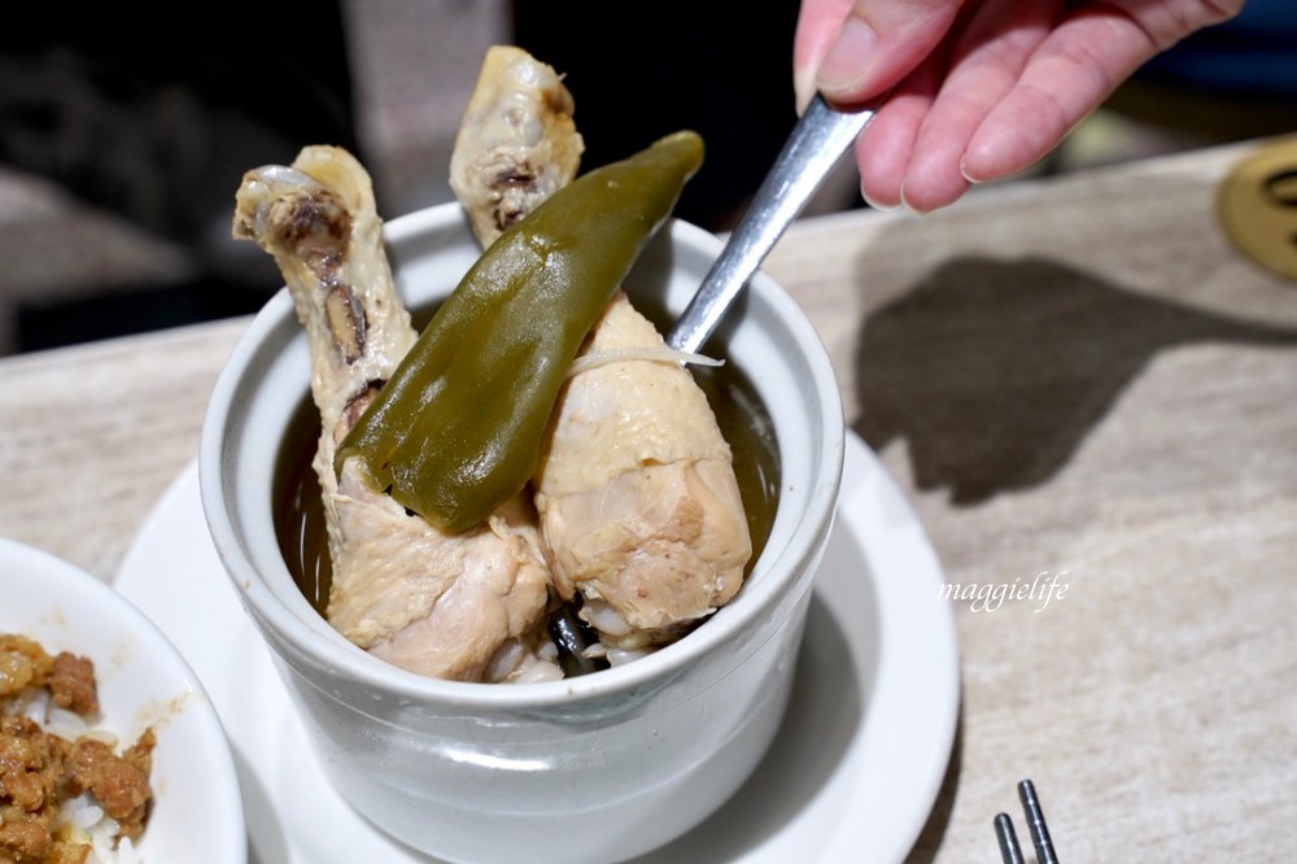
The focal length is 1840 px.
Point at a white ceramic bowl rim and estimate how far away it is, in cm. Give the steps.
Pixel: (520, 692)
Endpoints: (209, 526), (832, 505)
Apparent span = sqrt((832 - 209)^2 + (526 - 505)^2) = 623 px
Physical span ≈ 10.6 cm
Distance = focal length * physical span / apparent span = 1840 * 10.6 / 623 = 31.3 cm
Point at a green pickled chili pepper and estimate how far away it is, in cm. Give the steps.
Pixel: (514, 341)
Endpoints: (397, 501), (681, 131)
Apparent span = sqrt((681 - 397)^2 + (501 - 131)^2) = 466 px
Physical span ≈ 8.5 cm
Distance = focal length * physical span / apparent span = 1840 * 8.5 / 466 = 33.6 cm
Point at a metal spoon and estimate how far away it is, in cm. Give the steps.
Pixel: (771, 214)
Endpoints: (680, 349), (843, 110)
Apparent span = sqrt((843 - 680)^2 + (349 - 110)^2) = 289 px
Physical span ≈ 5.8 cm
Distance = focal length * physical span / apparent span = 1840 * 5.8 / 289 = 36.9 cm
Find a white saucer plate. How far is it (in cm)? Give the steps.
Pixel: (790, 797)
Endpoints: (206, 686), (952, 706)
Apparent span = sqrt((952 - 206)^2 + (706 - 686)^2) = 746 px
Physical span ≈ 15.0 cm
Distance = focal length * physical span / apparent span = 1840 * 15.0 / 746 = 37.0 cm
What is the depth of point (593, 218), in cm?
34.6
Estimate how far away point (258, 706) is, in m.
0.37
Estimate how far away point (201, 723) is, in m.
0.33
